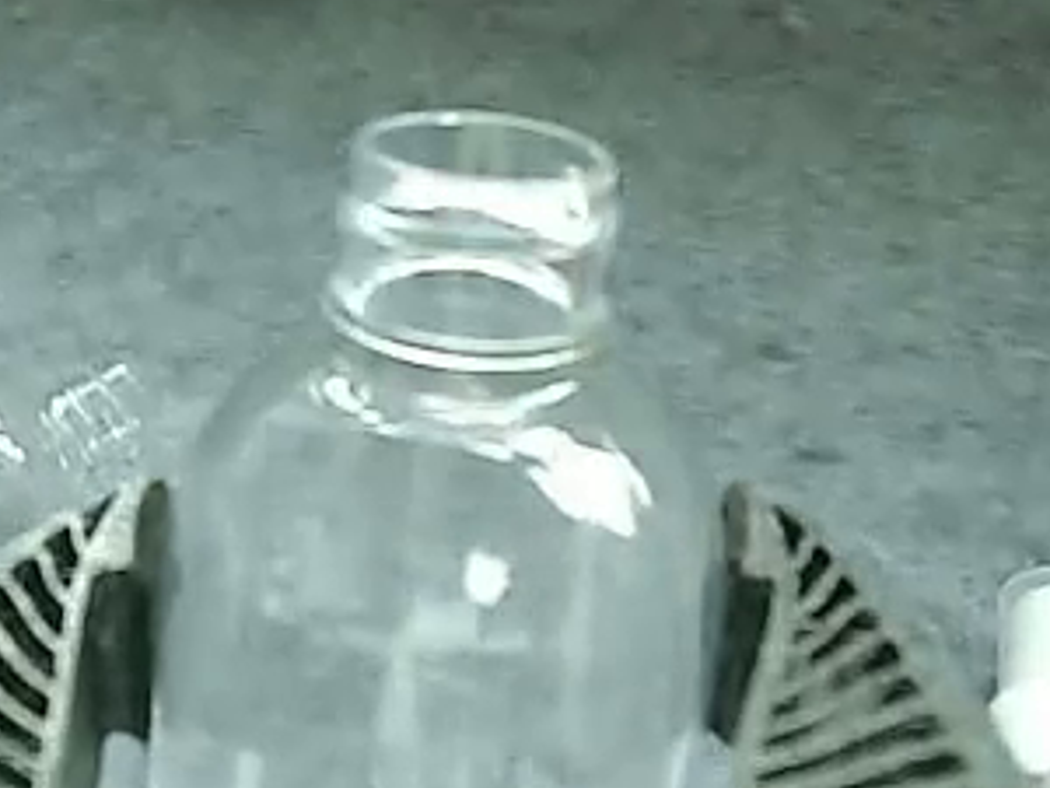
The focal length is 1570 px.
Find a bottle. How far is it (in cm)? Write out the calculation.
Position in the image: (432, 758)
Endpoints: (165, 584), (708, 597)
Span in the image = √((708 - 165)² + (597 - 584)²) = 543 px
Physical span ≈ 3.9 cm
Depth = focal length × physical span / span in the image = 1570 × 3.9 / 543 = 11.3 cm
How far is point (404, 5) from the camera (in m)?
0.421
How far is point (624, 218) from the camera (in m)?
0.342
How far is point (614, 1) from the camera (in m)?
0.412
